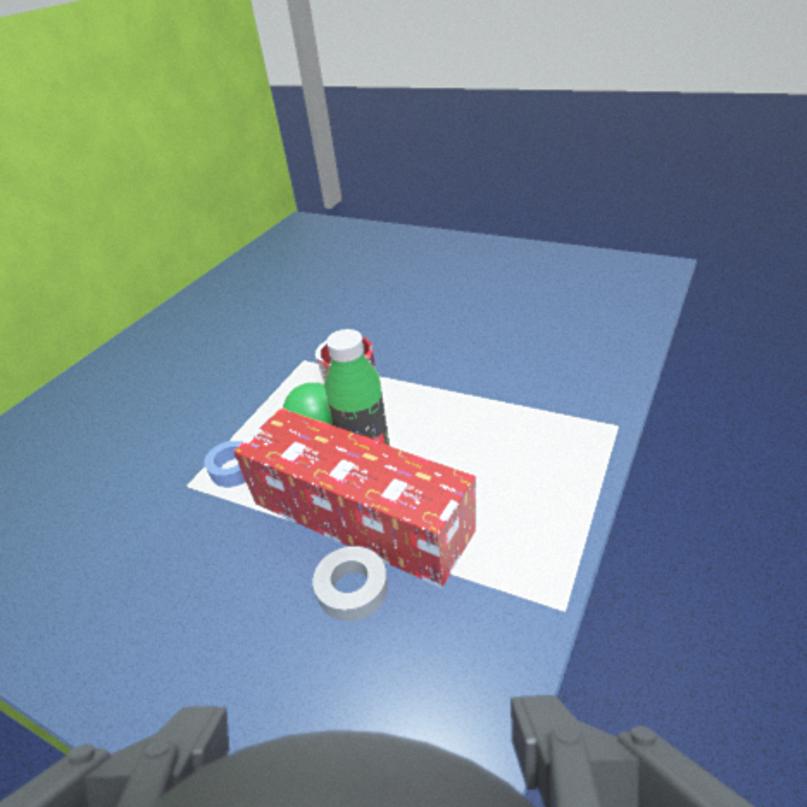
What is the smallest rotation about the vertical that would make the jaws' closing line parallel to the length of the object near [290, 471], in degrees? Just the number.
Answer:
32
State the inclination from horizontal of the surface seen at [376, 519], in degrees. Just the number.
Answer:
89
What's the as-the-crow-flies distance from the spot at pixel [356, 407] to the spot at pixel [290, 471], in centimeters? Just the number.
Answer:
8.2
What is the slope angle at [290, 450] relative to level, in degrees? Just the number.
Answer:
0
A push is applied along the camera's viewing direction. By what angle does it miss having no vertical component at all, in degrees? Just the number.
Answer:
39
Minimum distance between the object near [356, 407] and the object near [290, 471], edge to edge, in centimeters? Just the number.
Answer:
0.8
